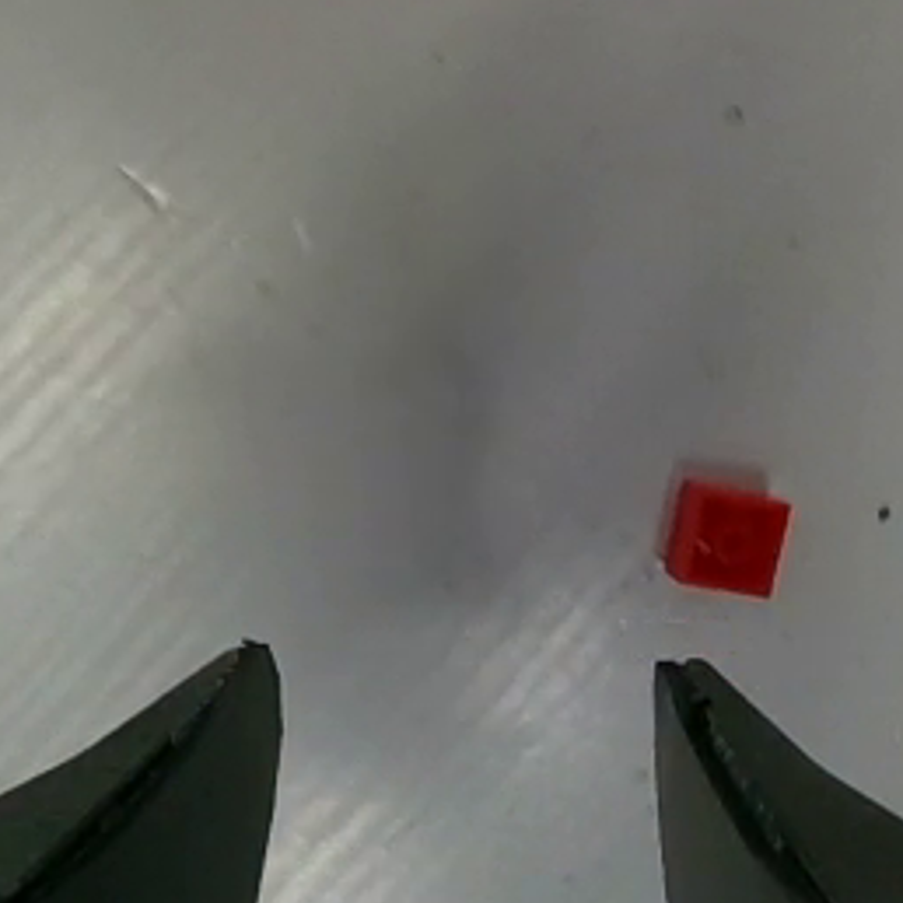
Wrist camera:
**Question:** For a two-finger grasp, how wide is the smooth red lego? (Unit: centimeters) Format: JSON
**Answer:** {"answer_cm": 1.8}

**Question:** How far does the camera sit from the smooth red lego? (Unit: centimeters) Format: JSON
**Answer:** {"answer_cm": 22.2}

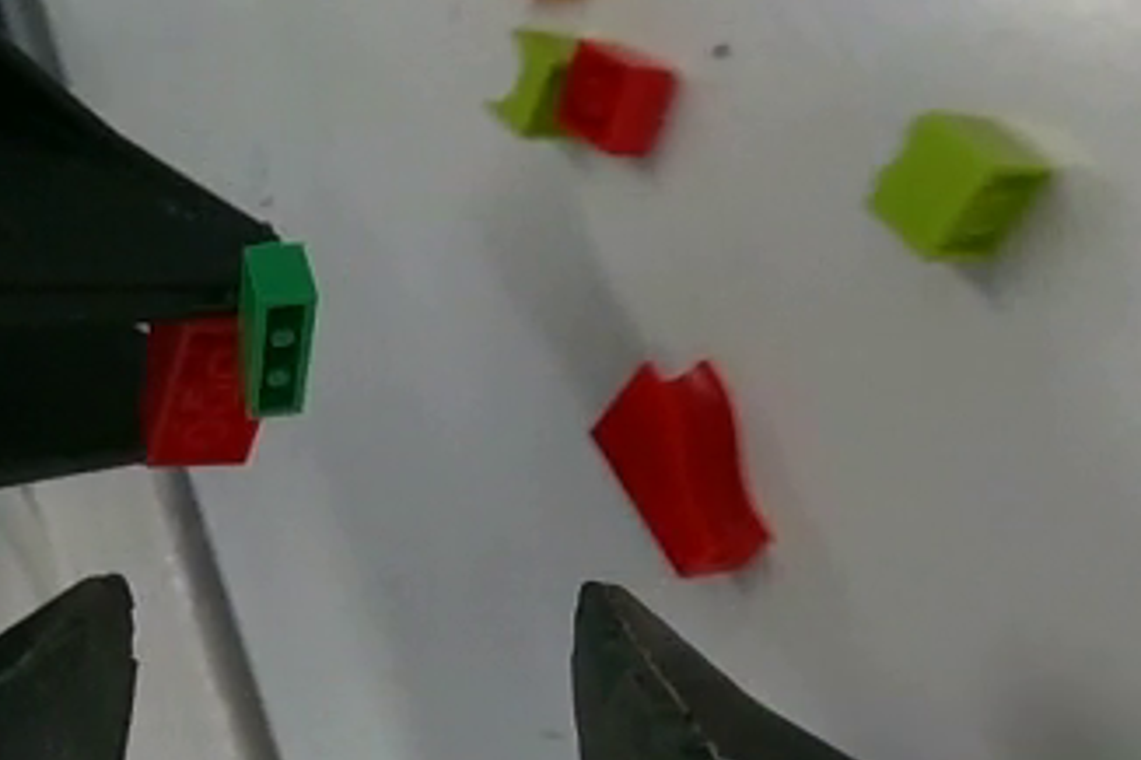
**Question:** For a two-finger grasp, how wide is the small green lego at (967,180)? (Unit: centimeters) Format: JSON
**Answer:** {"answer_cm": 1.9}

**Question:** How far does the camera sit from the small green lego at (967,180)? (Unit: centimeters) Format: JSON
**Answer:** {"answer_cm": 17.9}

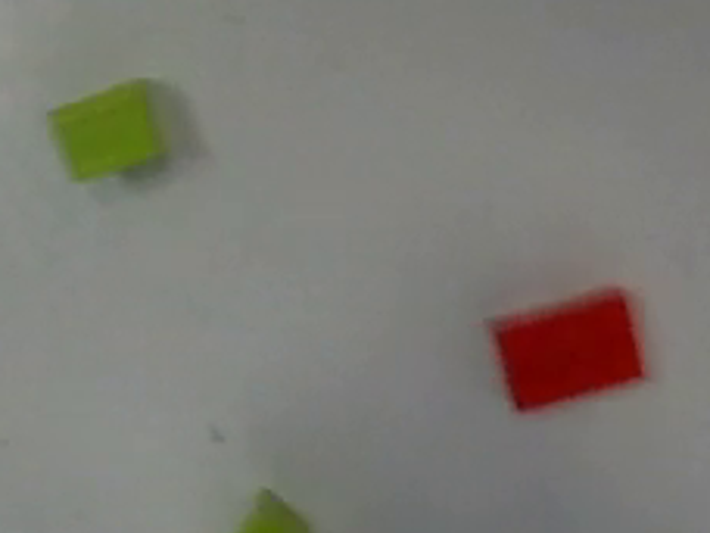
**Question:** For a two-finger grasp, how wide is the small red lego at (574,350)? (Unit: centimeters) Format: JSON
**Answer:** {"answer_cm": 1.7}

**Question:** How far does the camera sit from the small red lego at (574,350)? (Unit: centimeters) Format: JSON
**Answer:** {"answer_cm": 21.5}

